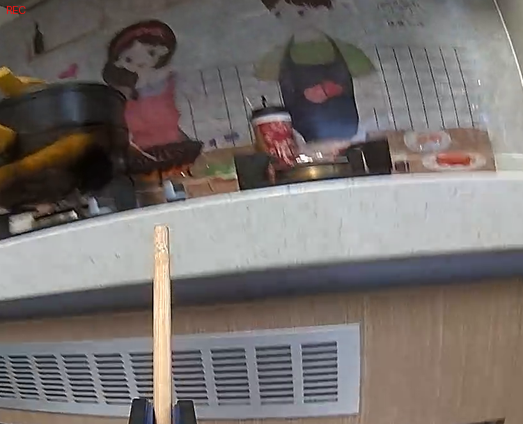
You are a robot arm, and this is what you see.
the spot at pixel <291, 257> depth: 27.4 centimetres.
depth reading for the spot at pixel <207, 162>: 87.9 centimetres.
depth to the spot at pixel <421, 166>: 82.2 centimetres.
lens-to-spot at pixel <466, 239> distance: 26.0 centimetres.
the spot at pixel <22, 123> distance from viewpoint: 48.3 centimetres.
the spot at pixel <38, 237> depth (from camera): 29.3 centimetres.
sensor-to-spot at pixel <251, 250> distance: 27.6 centimetres.
